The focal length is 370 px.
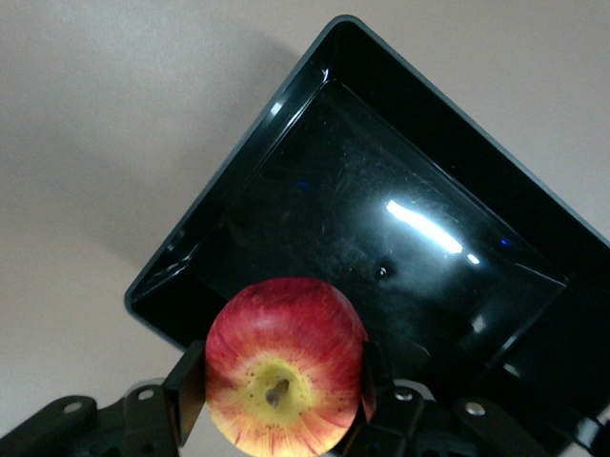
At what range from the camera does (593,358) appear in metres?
0.311

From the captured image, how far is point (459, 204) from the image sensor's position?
359mm

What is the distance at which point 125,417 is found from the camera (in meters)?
0.103

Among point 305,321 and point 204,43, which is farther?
point 204,43

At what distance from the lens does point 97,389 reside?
0.395m

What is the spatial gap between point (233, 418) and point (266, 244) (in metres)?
0.234

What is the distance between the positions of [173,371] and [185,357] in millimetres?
11

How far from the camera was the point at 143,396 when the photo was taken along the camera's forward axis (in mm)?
112

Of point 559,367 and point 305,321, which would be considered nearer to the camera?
point 305,321

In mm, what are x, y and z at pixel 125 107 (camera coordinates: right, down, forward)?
(-169, -116, 340)

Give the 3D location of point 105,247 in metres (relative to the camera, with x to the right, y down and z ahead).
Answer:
(-0.202, 0.014, 0.365)

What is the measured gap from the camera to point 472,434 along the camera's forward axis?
9.8cm

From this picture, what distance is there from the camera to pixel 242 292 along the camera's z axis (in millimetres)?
156

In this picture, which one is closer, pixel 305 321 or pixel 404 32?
pixel 305 321

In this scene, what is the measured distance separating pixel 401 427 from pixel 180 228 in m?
0.215

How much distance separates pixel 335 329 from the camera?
0.455 feet

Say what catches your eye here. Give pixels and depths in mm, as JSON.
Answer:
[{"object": "apple", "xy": [283, 367], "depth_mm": 134}]

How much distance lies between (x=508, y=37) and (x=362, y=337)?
0.330m
